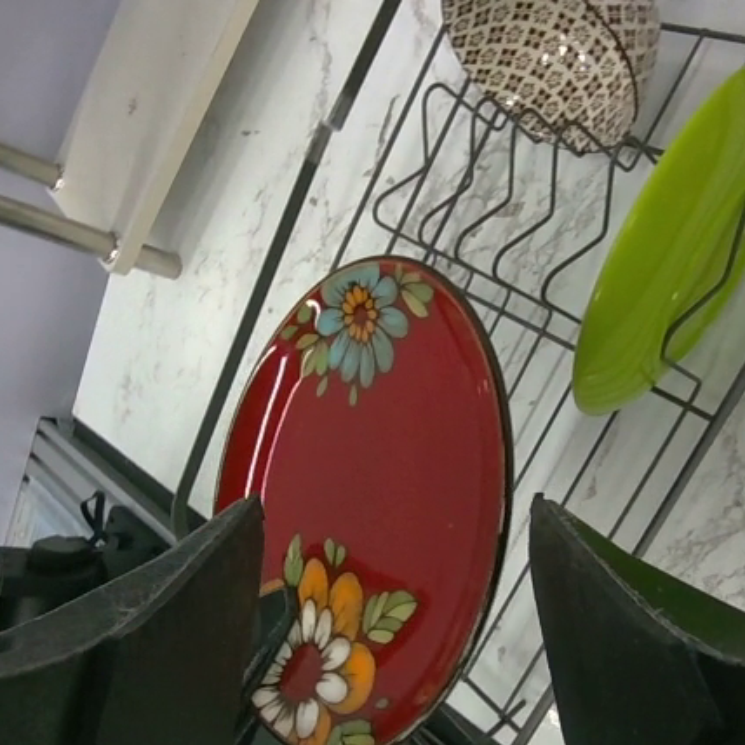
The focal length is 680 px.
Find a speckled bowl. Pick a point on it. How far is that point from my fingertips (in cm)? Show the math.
Where the fingertips would meet: pixel (395, 514), depth ≈ 14.9 cm
Speckled bowl: pixel (547, 61), depth ≈ 31.1 cm
Forward = object depth - fingertip depth = 31.1 - 14.9 = 16.2 cm
Right of the fingertips ≈ 6.8 cm
Down from the fingertips ≈ -18.6 cm
Straight-line distance = √(forward² + right² + down²) = √(16.2² + 6.8² + (-18.6)²) = 25.6 cm
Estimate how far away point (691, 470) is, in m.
0.311
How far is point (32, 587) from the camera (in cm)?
47.2
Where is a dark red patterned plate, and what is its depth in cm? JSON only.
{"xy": [373, 505], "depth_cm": 22.0}
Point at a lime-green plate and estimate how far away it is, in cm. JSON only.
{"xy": [683, 235], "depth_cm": 23.6}
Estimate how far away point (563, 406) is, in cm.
39.1
